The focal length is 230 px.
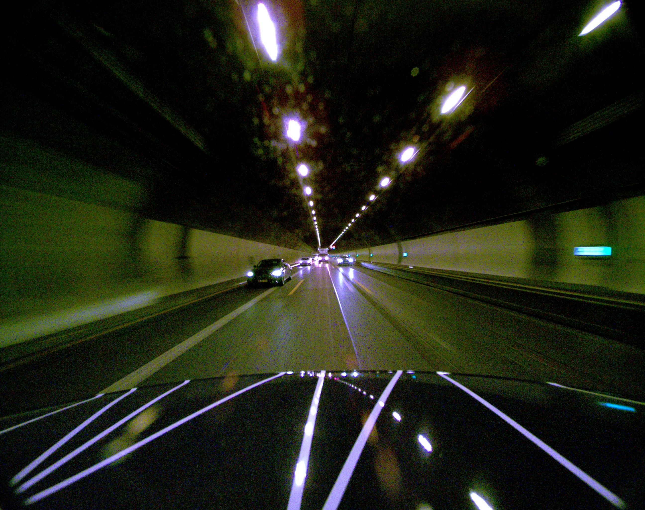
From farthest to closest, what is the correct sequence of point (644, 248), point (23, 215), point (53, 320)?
point (644, 248) → point (53, 320) → point (23, 215)

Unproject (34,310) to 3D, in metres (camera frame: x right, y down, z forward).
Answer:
(-5.93, 1.07, 4.64)

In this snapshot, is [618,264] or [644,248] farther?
[618,264]

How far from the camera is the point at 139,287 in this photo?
7.27 metres

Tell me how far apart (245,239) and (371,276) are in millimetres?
10381

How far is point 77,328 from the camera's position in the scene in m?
5.24

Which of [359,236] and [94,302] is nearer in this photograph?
[94,302]

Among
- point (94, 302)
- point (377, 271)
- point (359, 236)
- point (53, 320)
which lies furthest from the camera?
point (359, 236)

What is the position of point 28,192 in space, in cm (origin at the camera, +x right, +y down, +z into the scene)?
(-591, -130, 454)

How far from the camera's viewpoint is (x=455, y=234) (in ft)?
56.9

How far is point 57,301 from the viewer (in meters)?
5.06

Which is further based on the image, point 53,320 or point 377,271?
point 377,271

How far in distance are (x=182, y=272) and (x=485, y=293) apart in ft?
39.1

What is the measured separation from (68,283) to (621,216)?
15861 mm

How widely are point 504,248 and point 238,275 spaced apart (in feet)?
56.1

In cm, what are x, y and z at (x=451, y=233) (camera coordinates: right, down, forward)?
(1001, -190, 1771)

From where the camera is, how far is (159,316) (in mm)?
6775

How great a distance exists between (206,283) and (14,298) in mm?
7695

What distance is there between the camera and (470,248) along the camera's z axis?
15.8 meters

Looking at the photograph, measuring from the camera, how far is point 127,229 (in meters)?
6.93

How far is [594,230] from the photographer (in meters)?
8.48

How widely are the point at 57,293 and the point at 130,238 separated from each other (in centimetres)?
243

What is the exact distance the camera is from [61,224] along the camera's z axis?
5.22m
